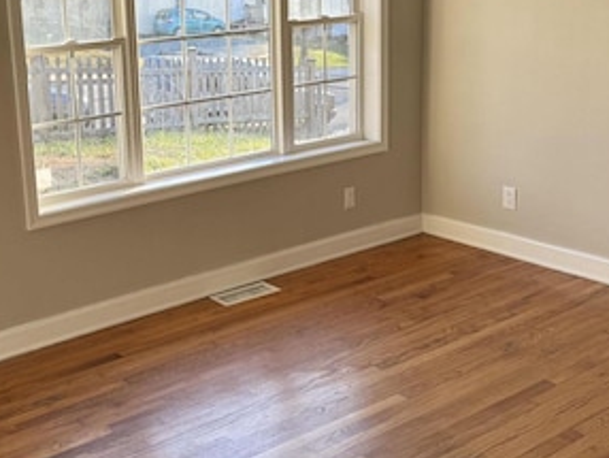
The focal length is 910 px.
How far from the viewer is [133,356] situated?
12.4 ft

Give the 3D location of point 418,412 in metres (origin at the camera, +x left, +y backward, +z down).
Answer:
(-0.39, -3.36, 0.64)

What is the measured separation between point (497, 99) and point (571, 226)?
74cm

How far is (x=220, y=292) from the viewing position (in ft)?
14.6

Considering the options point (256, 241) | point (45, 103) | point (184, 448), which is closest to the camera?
point (184, 448)

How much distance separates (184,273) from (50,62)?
1200mm

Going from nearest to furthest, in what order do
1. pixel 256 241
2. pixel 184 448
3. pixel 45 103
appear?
pixel 184 448
pixel 45 103
pixel 256 241

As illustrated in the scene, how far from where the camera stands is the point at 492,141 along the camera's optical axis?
4884 mm

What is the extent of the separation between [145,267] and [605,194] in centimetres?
219

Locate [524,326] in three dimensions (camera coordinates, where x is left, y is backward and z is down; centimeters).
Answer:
(-93, -408, 41)

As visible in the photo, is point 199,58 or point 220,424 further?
point 199,58

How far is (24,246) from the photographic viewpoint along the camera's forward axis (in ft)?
12.2

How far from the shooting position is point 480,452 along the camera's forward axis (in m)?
3.11

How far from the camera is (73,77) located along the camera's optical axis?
380 centimetres

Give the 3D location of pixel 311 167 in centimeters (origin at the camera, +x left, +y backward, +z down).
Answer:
(-3, -471, -32)

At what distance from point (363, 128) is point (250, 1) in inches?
40.8

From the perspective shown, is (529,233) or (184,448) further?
(529,233)

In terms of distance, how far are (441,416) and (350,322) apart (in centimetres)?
87

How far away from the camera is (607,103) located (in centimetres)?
437

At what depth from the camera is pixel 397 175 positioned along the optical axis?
5.15 meters

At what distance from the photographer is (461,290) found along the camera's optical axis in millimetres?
4484

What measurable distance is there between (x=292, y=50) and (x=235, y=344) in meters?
1.56
